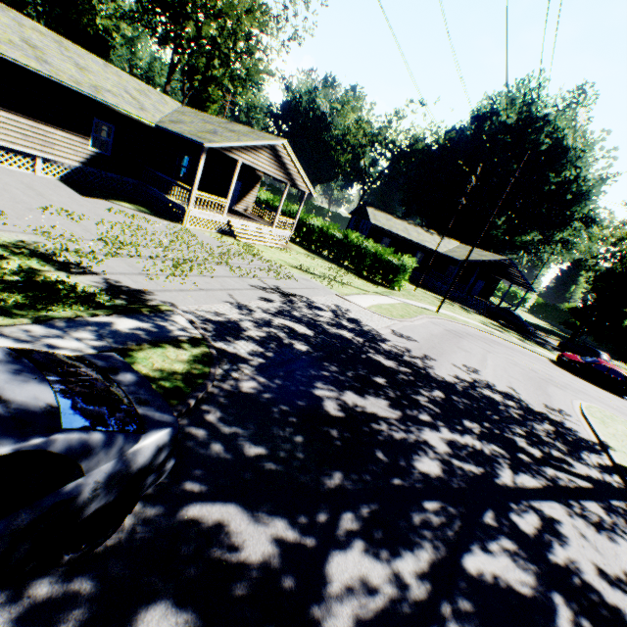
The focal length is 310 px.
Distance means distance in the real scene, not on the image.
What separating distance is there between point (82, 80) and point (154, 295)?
560 inches

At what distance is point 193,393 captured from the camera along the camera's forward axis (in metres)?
5.63

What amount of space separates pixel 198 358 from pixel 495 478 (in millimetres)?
7089

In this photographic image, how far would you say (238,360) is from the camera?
7.33 m

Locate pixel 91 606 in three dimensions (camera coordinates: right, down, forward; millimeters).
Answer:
(-1985, 2625, 2805)

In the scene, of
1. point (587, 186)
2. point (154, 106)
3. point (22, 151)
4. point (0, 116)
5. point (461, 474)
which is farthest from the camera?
point (587, 186)

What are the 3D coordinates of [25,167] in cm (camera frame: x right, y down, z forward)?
(-1389, -708, 1515)

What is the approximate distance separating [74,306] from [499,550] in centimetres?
936

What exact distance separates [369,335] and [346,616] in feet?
32.2

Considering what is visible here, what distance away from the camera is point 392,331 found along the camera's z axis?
14.6 metres

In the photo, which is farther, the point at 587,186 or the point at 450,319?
the point at 587,186

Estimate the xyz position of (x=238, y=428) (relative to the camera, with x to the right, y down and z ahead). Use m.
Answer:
(-1.29, 1.98, 5.39)

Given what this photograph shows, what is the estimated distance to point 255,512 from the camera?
4.17 metres

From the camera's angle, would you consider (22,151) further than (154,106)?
No

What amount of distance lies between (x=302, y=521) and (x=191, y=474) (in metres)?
1.65

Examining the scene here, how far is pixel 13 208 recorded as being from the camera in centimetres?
1051

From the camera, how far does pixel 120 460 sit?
2949mm

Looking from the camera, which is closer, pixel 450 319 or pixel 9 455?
pixel 9 455

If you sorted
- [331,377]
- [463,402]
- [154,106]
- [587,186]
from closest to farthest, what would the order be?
[331,377] → [463,402] → [154,106] → [587,186]

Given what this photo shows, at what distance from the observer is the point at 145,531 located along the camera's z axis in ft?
11.5

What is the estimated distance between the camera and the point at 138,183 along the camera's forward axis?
1953 cm

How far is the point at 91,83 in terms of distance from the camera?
51.2ft

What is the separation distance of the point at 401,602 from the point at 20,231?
1244cm
